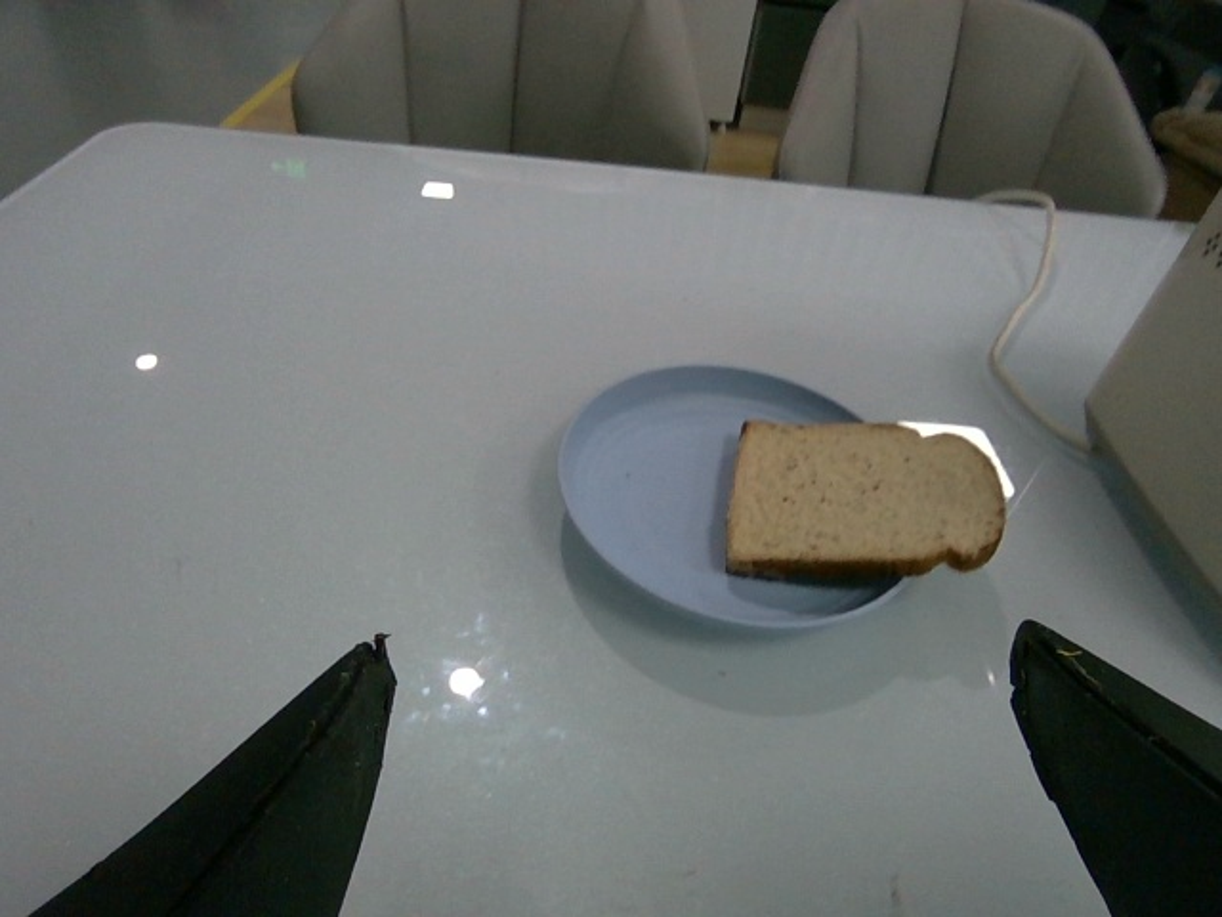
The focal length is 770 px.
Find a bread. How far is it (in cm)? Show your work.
Location: (833, 501)
Endpoints: (731, 499), (1002, 507)
Span in pixels = √((1002 − 731)² + (507 − 499)²) = 271 px
Actual span ≈ 13.1 cm
Depth = focal length × actual span / span in pixels = 770 × 13.1 / 271 = 37.2 cm
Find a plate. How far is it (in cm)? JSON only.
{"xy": [652, 447], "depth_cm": 45.2}
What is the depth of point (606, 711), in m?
0.328
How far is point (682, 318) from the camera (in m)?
0.580
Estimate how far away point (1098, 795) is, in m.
0.083
